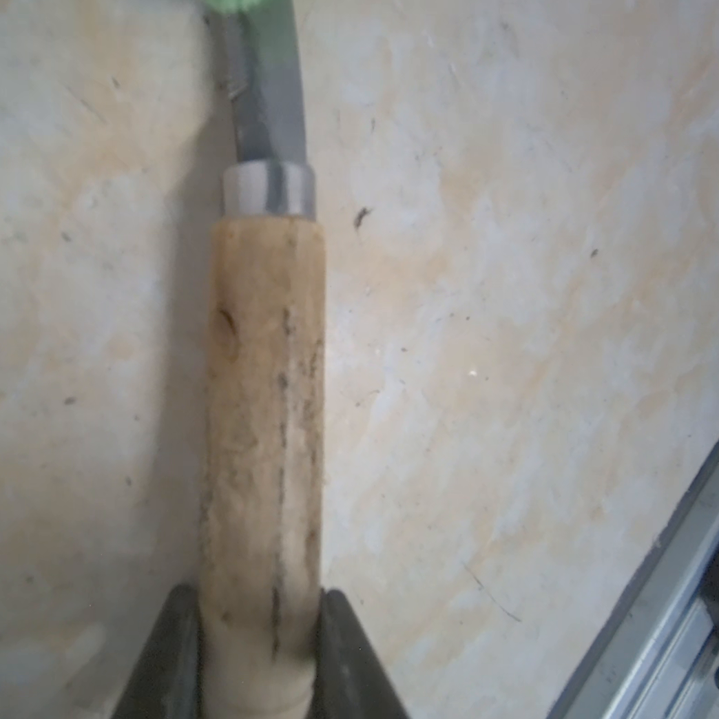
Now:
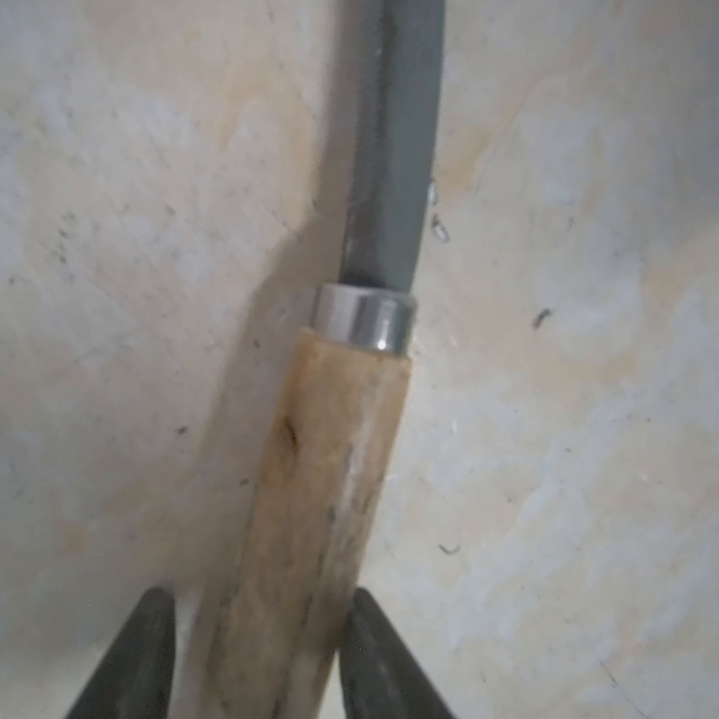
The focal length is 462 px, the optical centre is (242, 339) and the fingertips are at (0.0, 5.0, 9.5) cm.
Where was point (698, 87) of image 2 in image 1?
[460, 10]
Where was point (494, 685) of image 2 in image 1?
[371, 606]
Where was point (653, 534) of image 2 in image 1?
[489, 430]
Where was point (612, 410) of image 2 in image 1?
[436, 308]
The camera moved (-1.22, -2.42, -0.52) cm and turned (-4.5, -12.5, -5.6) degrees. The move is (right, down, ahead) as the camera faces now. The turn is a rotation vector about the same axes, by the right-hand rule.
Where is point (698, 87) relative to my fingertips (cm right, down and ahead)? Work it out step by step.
In image 1: (460, 10)
Lens distortion: small
Without the rotation = (460, 10) rotated by (4.5, 12.5, 5.6) degrees = (664, -74)
Parallax in y = -74 − 87 = -161 px
Pixels from centre = -74 − 339 = -413 px
Depth = (focal length × move down − pixels from centre × move ahead) ÷ parallax = (462 × (-2.42) − (-413) × (-0.52)) ÷ (-161) = (-1118.04 − 214.76) ÷ (-161) = -1332.8 ÷ (-161) = 8.3 cm
Right of the camera ≈ 8.2 cm
Down from the camera ≈ -4.3 cm
Offset = (right, down, depth) − fingertips = (8.2, -4.3, 8.3) − (0.0, 5.0, 9.5) = (8.2, -9.3, -1.2) cm
Between the fingers? no
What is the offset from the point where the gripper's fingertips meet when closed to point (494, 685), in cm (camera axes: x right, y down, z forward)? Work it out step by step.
In image 1: (371, 606)
Lens distortion: small
Without the rotation = (371, 606) rotated by (4.5, 12.5, 5.6) degrees = (453, 595)
Parallax in y = 595 − 685 = -90 px
Pixels from centre = 595 − 339 = 256 px
Depth = (focal length × move down − pixels from centre × move ahead) ÷ parallax = (462 × (-2.42) − 256 × (-0.52)) ÷ (-90) = (-1118.04 − (-133.12)) ÷ (-90) = -984.92 ÷ (-90) = 10.9 cm
Right of the camera ≈ 5.9 cm
Down from the camera ≈ 7.6 cm
Offset = (right, down, depth) − fingertips = (5.9, 7.6, 10.9) − (0.0, 5.0, 9.5) = (5.9, 2.6, 1.4) cm
Between the fingers? no
